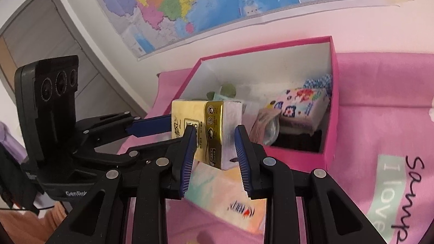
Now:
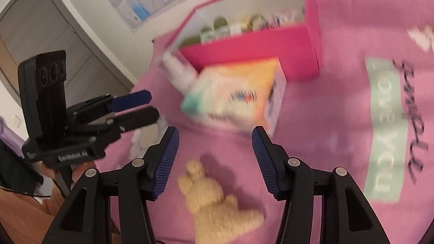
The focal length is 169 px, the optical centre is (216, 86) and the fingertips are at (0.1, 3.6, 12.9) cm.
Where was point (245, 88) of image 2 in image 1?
[245, 202]
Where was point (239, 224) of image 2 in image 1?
out of view
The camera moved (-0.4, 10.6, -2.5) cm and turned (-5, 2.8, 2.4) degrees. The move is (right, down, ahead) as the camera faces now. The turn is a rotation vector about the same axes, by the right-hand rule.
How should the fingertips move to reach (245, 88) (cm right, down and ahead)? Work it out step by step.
In image 1: (245, 202)
Lens distortion: too large to triangulate
Estimated depth: about 18.8 cm
Right of the camera = (x - centre x) * depth / focal length = (245 - 216) * 18.8 / 169 = 3.2 cm
Down from the camera = (y - centre y) * depth / focal length = (88 - 86) * 18.8 / 169 = 0.2 cm
Offset = (right, down, depth) - fingertips = (3.2, 0.2, 18.8) - (0.1, 3.6, 12.9) = (3.1, -3.4, 5.9) cm
Between the fingers? no
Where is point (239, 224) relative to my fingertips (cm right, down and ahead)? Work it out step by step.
In image 1: out of view, so can't triangulate
Estimated depth: about 11.3 cm
Right of the camera: about 2.1 cm
Down from the camera: about 12.4 cm
Offset = (right, down, depth) - fingertips = (2.1, 12.4, 11.3) - (0.1, 3.6, 12.9) = (2.0, 8.8, -1.6) cm
Between the fingers? no
